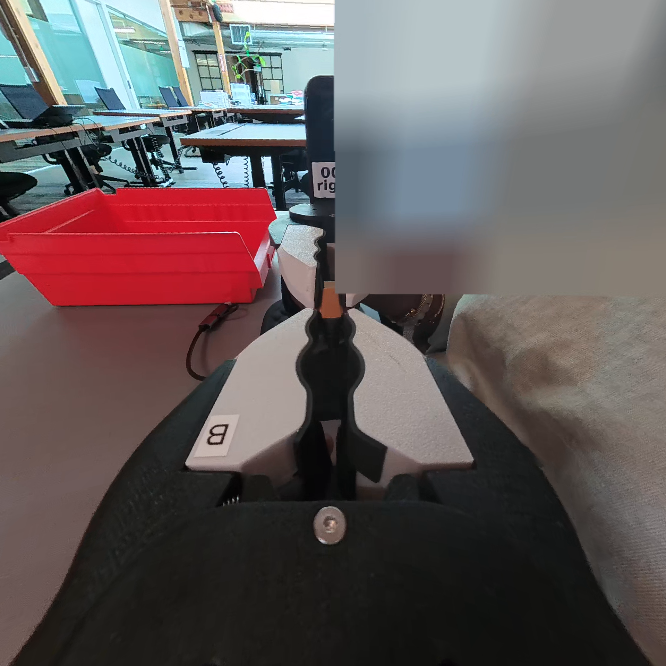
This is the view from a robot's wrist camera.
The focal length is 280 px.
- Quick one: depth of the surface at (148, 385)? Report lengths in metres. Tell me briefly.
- The surface at (148, 385) sits 0.27 metres from the camera.
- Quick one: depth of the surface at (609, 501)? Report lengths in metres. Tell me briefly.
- The surface at (609, 501) sits 0.14 metres from the camera.
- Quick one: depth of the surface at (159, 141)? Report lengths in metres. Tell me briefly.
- The surface at (159, 141) sits 3.86 metres from the camera.
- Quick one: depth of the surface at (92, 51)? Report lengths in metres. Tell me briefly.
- The surface at (92, 51) sits 4.31 metres from the camera.
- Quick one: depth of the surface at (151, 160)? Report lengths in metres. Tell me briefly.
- The surface at (151, 160) sits 3.83 metres from the camera.
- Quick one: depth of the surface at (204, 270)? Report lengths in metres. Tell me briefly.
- The surface at (204, 270) sits 0.35 metres from the camera.
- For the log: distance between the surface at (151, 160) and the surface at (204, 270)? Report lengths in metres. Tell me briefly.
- distance from the surface at (151, 160) to the surface at (204, 270) is roughly 4.78 metres
